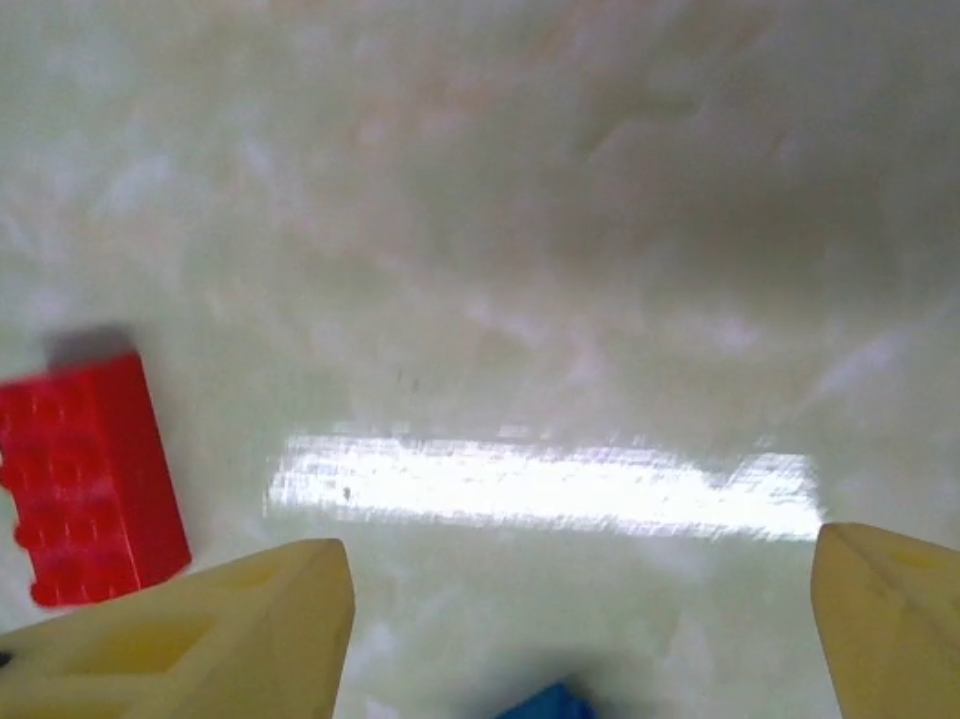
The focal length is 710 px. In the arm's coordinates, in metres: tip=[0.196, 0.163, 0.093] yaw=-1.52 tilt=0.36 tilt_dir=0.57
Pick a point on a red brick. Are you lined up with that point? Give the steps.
Red brick: pixel (84, 479)
Where the gripper would land: (640, 394)
Gap right in the image: about -0.143 m
Gap up in the image: about -0.021 m
Image right, in the arm's axes = (cos(yaw), sin(yaw)) = (cos(-1.52), sin(-1.52)) = (0.051, -0.999)
Image up, in the arm's axes = (-sin(yaw), cos(yaw)) = (0.999, 0.051)
Move = gap right * image right + gap up * image up = -0.143 * (0.051, -0.999) + (-0.021) * (0.999, 0.051) = (-0.028, 0.142) m
Goal = tip + move = (0.196, 0.163) + (-0.028, 0.142) = (0.168, 0.305) m
Length of the move = sqrt((-0.028)^2 + 0.142^2) = 0.145 m
Lined up (within 0.02 m)? 0.145 >= 0.02, so no
